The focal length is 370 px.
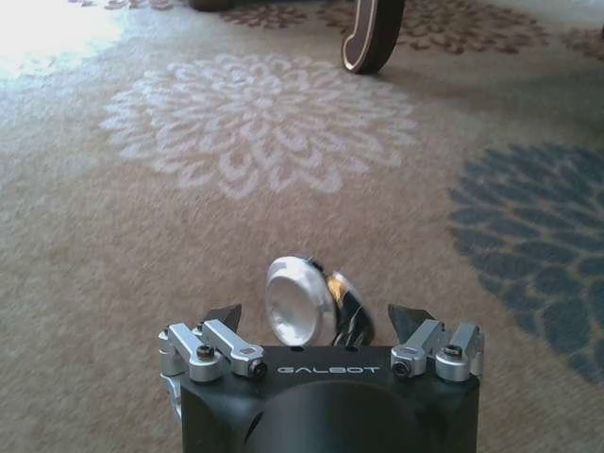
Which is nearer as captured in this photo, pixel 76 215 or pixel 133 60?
pixel 76 215

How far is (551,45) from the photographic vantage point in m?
0.80

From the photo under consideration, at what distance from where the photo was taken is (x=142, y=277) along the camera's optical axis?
0.974 feet

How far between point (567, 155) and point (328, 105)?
1.043 ft

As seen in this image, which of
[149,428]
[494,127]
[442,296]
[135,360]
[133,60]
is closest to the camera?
[149,428]

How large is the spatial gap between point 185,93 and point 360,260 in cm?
40.3

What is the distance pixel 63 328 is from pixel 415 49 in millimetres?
775

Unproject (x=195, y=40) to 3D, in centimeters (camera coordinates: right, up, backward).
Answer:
(-20.6, 38.9, -74.9)

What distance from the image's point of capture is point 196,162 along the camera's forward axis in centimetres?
42.0

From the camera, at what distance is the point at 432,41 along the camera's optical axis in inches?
31.31

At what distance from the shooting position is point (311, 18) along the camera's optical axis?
90.1cm

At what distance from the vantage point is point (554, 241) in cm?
34.2

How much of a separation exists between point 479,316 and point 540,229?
139 mm

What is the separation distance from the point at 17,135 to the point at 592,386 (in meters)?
0.62

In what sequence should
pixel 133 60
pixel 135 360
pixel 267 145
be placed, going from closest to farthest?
pixel 135 360
pixel 267 145
pixel 133 60

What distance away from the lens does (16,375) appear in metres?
0.24

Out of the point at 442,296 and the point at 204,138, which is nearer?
the point at 442,296

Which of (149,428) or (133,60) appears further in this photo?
(133,60)

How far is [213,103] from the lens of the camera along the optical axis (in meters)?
0.54

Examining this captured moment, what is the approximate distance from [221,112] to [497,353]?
1.430 feet

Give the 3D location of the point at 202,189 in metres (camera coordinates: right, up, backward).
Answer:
(-0.098, 0.042, -0.384)

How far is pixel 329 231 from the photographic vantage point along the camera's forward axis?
13.52 inches

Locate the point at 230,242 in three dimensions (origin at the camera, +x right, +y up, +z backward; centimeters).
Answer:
(-5.9, -1.1, -32.9)
